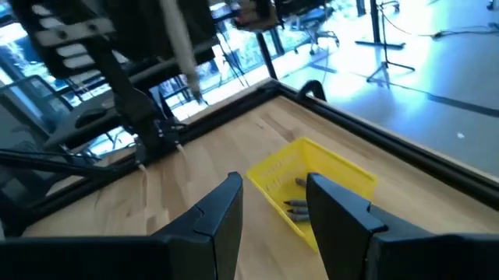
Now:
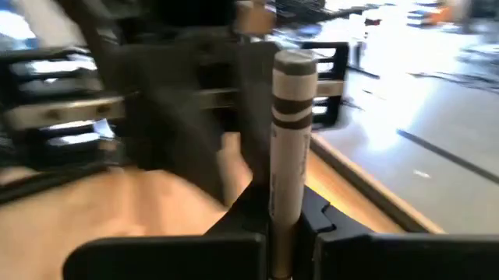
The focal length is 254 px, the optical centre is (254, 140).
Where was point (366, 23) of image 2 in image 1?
out of view
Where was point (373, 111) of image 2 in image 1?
[399, 81]
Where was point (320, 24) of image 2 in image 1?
[328, 2]
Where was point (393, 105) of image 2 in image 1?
[420, 70]
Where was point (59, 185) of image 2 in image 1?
[98, 186]
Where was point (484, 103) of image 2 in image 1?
out of view
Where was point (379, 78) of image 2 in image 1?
[403, 47]
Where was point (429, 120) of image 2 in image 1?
[464, 78]
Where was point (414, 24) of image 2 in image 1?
out of view
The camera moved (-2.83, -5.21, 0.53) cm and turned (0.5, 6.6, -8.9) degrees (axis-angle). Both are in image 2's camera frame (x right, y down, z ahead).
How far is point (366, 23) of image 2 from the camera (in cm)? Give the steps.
In image 1: out of view, so can't triangulate
Depth by eye ≈ 306.8 cm
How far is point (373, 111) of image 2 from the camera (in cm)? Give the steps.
In image 1: (399, 81)
Lens distortion: small
Corrected for the turn = (399, 81) rotated by (-0.5, -6.6, 8.9) degrees = (369, 106)
Shift in y = 106 - 111 = -5 px, too small to triangulate
Depth by eye ≈ 234.0 cm
